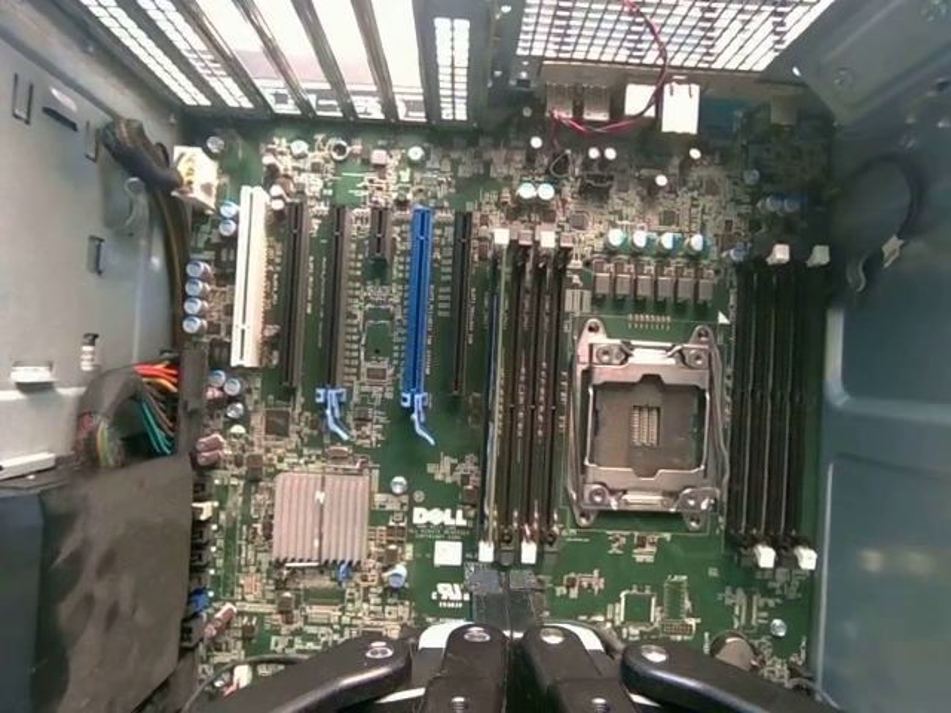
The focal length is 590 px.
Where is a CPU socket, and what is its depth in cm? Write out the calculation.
Location: (639, 412)
Opposite edges: (642, 511), (646, 342)
Span in pixels = √((646 - 642)² + (511 - 342)²) = 169 px
True span ≈ 8.4 cm
Depth = focal length · true span / span in pixels = 590 · 8.4 / 169 = 29.3 cm
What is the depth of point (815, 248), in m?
0.282
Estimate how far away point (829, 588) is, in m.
0.287
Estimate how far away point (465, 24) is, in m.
0.202
